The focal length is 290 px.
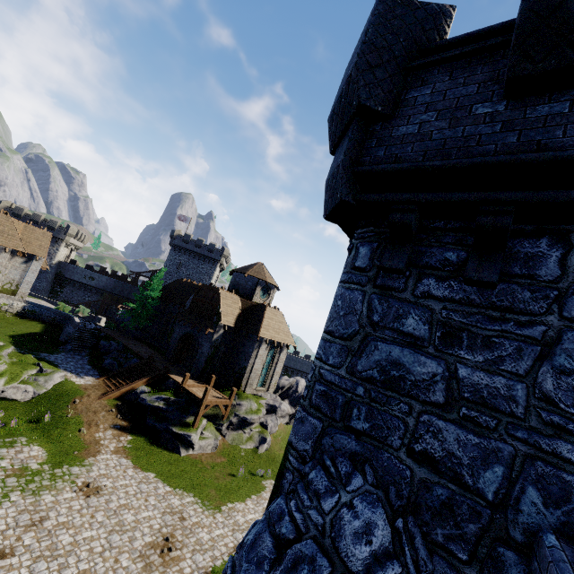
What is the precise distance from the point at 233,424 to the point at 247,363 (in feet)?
18.6

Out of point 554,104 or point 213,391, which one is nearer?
point 554,104

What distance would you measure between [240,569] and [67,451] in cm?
2045

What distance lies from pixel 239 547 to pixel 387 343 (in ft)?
10.6

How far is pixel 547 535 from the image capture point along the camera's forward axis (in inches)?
93.3

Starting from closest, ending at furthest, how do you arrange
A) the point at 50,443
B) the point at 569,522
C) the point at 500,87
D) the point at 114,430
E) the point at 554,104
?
the point at 569,522
the point at 554,104
the point at 500,87
the point at 50,443
the point at 114,430

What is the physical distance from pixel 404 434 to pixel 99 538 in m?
16.5

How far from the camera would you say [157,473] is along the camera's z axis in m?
18.5

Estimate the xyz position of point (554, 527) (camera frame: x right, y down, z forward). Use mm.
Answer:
(2316, 2083, 2482)

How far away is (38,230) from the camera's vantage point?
3591cm

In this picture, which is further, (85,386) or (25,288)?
(25,288)

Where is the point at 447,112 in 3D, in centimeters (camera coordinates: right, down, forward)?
(208, -225, 370)

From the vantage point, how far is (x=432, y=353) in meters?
3.39

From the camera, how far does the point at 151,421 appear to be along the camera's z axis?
2191 centimetres

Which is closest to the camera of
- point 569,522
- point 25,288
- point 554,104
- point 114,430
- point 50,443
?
point 569,522

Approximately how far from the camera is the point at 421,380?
337 cm

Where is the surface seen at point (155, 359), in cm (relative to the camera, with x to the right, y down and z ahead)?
(-1364, 750, 2980)

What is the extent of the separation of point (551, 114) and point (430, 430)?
3.63 m

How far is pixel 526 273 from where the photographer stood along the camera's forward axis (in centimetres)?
313

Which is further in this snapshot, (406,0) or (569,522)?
(406,0)

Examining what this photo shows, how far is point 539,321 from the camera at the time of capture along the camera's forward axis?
295 centimetres

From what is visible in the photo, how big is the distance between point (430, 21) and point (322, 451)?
6459 millimetres

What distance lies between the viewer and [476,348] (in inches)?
125
